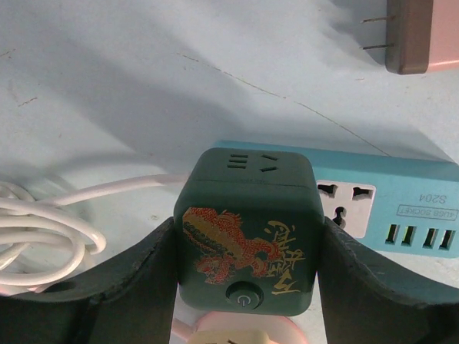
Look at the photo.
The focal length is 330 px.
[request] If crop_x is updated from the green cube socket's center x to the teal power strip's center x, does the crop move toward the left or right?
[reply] right
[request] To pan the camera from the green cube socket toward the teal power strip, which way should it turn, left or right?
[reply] right
